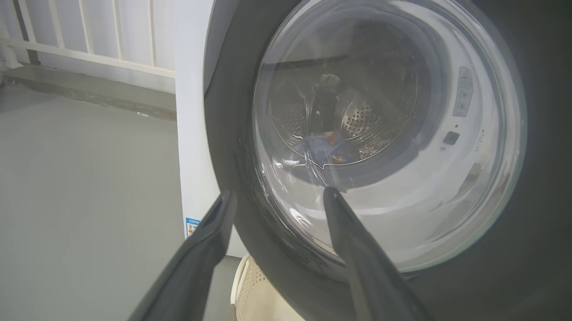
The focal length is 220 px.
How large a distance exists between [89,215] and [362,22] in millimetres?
830

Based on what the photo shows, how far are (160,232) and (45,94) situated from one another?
1.196 m

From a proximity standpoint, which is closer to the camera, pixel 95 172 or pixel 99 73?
pixel 95 172

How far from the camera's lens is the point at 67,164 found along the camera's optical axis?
0.755 metres

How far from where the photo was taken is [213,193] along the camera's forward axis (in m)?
0.470

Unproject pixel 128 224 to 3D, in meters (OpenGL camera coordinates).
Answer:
(-0.452, -0.202, -0.616)

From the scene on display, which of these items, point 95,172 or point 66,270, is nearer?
point 66,270

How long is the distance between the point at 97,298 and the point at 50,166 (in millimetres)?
574

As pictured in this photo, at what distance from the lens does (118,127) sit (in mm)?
1013

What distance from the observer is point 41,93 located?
109.0 centimetres

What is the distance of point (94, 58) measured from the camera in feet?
3.394

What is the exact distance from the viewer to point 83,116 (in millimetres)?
1035

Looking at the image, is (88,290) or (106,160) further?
(106,160)

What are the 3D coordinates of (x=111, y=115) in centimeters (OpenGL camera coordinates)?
(-88.7, 19.8, -108.9)

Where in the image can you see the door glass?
[389, 134]

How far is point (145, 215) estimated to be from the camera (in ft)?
2.143

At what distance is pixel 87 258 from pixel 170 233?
0.624 feet

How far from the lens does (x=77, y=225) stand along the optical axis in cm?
57.7
